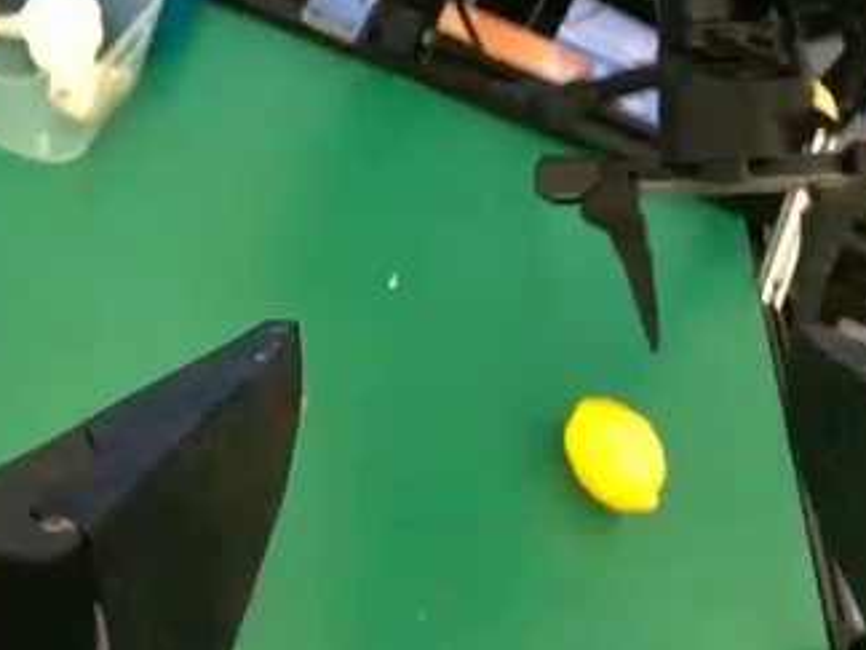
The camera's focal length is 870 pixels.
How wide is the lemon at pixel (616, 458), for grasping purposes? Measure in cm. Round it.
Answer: Something like 6 cm.
